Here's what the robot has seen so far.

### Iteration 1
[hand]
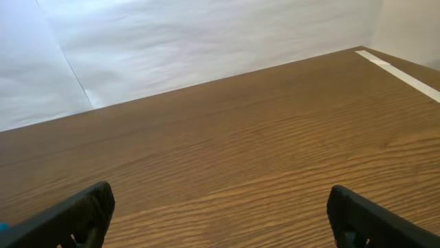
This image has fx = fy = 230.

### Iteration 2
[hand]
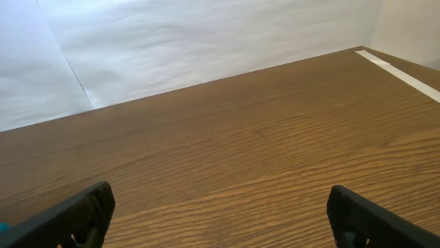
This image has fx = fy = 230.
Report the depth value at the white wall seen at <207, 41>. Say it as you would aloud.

Fifty-six centimetres.

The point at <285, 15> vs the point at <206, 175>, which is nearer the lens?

The point at <206, 175>.

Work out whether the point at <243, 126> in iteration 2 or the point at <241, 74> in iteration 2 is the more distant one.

The point at <241, 74> in iteration 2.

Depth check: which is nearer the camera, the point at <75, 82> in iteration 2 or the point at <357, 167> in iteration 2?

The point at <357, 167> in iteration 2.

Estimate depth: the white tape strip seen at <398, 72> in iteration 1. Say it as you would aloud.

Forty-nine centimetres.

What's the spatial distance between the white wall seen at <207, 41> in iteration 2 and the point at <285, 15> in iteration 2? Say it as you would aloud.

Twenty-one centimetres.

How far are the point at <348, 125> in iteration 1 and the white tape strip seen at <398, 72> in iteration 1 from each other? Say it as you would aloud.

Twenty-four centimetres.

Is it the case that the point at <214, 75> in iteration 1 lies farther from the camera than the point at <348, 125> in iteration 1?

Yes.

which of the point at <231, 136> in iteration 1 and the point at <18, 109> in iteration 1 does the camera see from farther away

The point at <18, 109> in iteration 1.

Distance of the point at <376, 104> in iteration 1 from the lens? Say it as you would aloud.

Forty-one centimetres.

